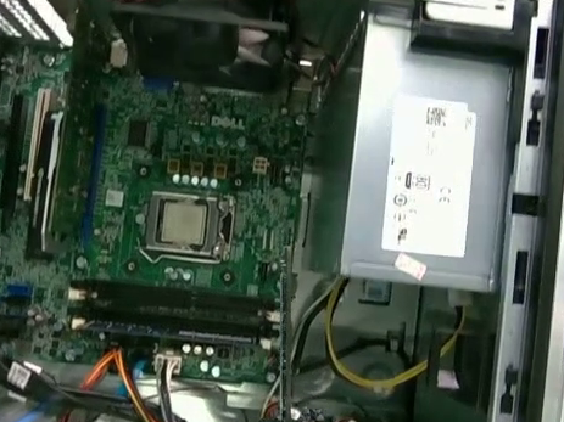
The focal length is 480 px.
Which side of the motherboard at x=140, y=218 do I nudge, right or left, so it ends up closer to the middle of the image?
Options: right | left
left

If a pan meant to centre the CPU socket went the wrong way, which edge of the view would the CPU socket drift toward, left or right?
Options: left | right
left

